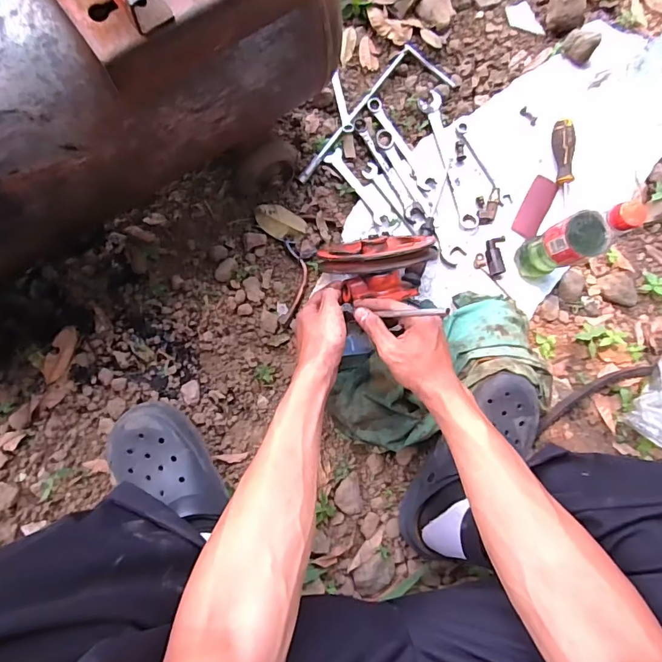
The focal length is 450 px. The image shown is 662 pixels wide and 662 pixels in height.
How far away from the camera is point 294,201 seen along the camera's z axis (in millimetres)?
665

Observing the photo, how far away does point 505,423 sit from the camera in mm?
583

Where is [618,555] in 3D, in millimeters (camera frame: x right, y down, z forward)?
(244, 191, 386)

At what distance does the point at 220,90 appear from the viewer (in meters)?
0.45

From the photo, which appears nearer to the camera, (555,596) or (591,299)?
(555,596)

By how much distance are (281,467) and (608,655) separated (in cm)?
25.7

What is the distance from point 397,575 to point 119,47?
26.21 inches

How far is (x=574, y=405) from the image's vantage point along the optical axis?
2.187ft

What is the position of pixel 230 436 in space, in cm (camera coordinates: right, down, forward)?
(-13.7, 14.4, 62.1)

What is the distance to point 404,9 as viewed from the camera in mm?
702

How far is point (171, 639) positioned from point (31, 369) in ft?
1.46

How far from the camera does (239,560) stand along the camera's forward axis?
32.1 cm

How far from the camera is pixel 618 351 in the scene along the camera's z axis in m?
0.69

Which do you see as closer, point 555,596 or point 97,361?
point 555,596

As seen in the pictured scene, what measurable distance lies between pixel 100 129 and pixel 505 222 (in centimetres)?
54.4

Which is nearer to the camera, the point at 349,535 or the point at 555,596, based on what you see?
the point at 555,596

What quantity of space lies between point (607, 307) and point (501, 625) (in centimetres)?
51.5

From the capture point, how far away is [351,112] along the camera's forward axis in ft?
2.23

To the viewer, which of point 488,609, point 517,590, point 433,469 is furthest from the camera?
point 433,469

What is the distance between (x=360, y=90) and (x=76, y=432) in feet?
2.10

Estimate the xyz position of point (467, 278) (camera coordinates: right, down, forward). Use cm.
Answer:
(20.4, -7.8, 67.9)

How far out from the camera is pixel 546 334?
68.8 cm

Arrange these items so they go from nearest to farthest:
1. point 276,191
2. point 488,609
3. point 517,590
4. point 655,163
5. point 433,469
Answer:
1. point 517,590
2. point 488,609
3. point 433,469
4. point 276,191
5. point 655,163
